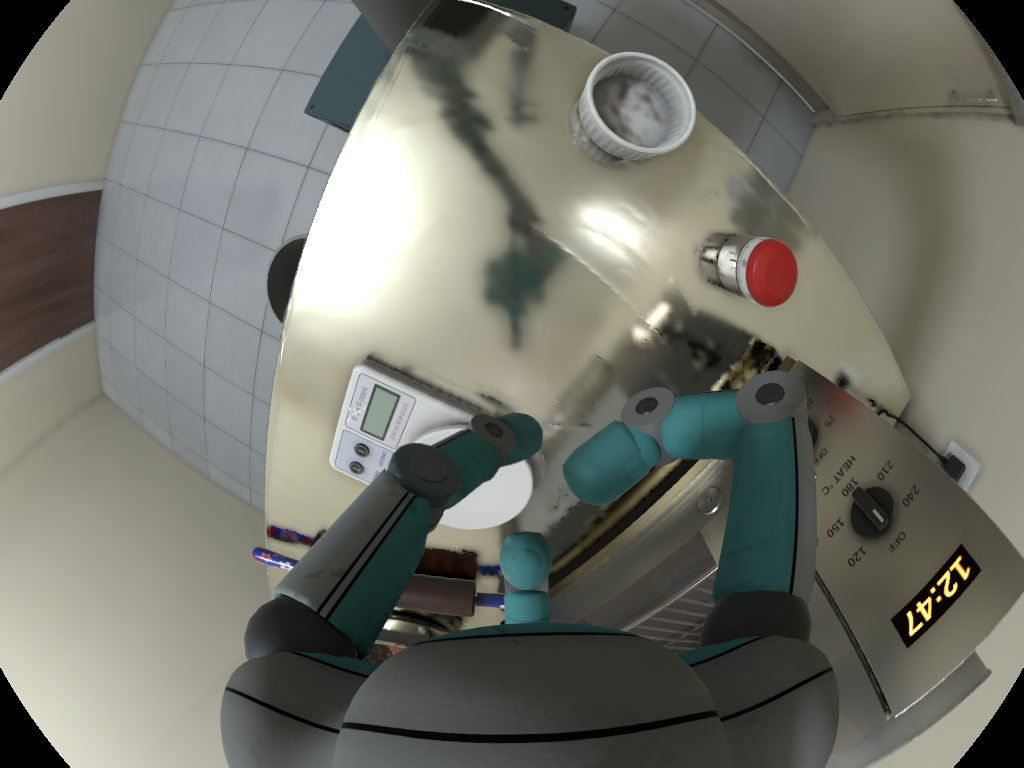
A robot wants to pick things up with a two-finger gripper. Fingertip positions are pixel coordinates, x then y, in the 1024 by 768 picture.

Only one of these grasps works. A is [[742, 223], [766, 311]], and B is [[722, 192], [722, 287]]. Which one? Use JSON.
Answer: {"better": "A", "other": "slips"}

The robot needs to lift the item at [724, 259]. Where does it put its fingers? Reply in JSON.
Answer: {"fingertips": [[747, 311], [762, 227]]}

